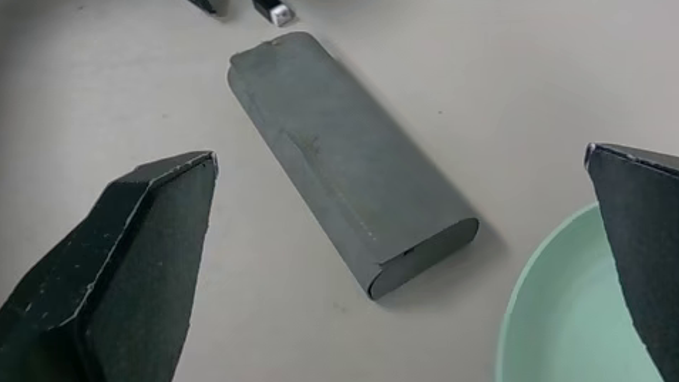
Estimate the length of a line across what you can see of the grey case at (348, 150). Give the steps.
True span ~ 5.9 cm
Edges: (295, 186), (393, 121)
Span in pixels = sqrt((393 - 295)**2 + (186 - 121)**2) = 118 px
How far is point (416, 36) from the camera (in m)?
0.355
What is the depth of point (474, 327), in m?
0.234
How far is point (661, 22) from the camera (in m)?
0.351
